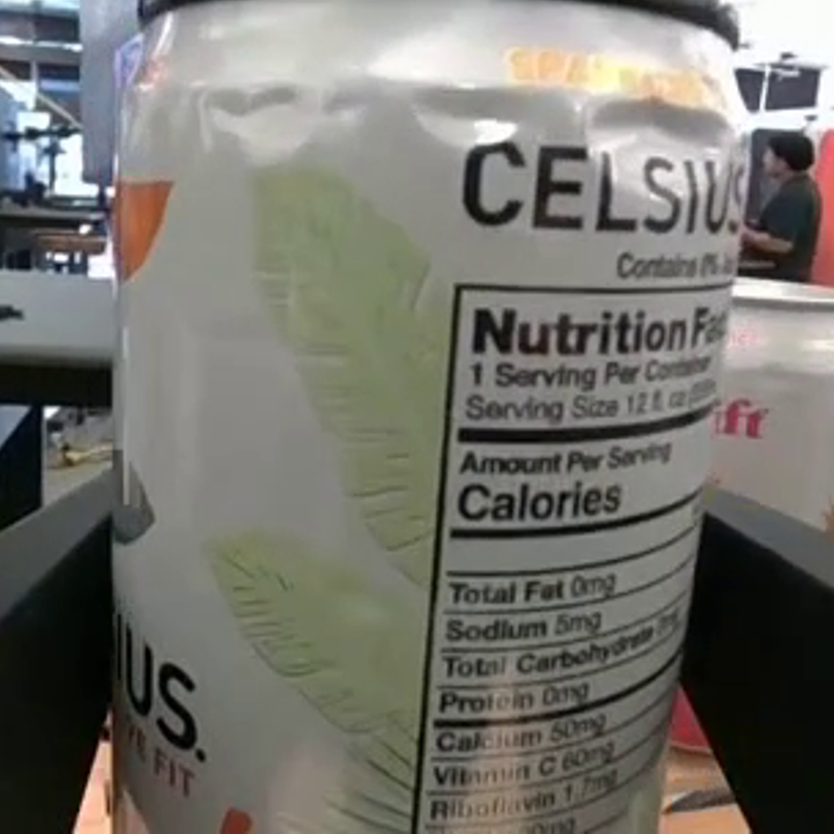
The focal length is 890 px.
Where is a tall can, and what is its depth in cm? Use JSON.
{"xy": [434, 174], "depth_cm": 6.0}
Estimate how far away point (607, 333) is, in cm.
6.5
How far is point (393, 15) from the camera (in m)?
0.06
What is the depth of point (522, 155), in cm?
6.0
